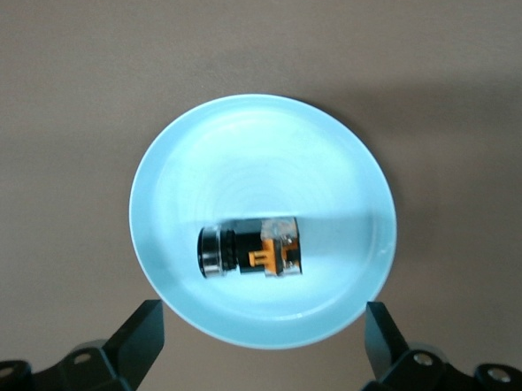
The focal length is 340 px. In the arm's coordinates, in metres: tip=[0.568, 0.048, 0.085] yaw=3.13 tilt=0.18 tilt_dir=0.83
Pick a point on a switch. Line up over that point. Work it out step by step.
Switch: pixel (251, 249)
Spot straight below the gripper: (279, 270)
Offset right in the picture ≈ -0.017 m
Offset up in the picture ≈ 0.013 m
Picture right, in the arm's axes = (cos(yaw), sin(yaw)) = (cos(3.13), sin(3.13)) = (-1.000, 0.012)
Picture up, in the arm's axes = (-sin(yaw), cos(yaw)) = (-0.012, -1.000)
Move = offset right × picture right + offset up × picture up = -0.017 × (-1.000, 0.012) + 0.013 × (-0.012, -1.000) = (0.017, -0.013) m
Goal = tip + move = (0.568, 0.048) + (0.017, -0.013) = (0.585, 0.035) m
Length of the move = √(0.017² + (-0.013)²) = 0.021 m
Lined up before the move (within 0.02 m)? 0.021 ≥ 0.02, so no
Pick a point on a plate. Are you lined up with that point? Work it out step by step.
Plate: pixel (266, 151)
Spot straight below the gripper: (279, 270)
Offset right in the picture ≈ -0.011 m
Offset up in the picture ≈ 0.071 m
Picture right, in the arm's axes = (cos(yaw), sin(yaw)) = (cos(3.13), sin(3.13)) = (-1.000, 0.012)
Picture up, in the arm's axes = (-sin(yaw), cos(yaw)) = (-0.012, -1.000)
Move = offset right × picture right + offset up × picture up = -0.011 × (-1.000, 0.012) + 0.071 × (-0.012, -1.000) = (0.010, -0.071) m
Goal = tip + move = (0.568, 0.048) + (0.010, -0.071) = (0.578, -0.023) m
Length of the move = √(0.010² + (-0.071)²) = 0.072 m
Lined up (within 0.02 m)? 0.072 ≥ 0.02, so no
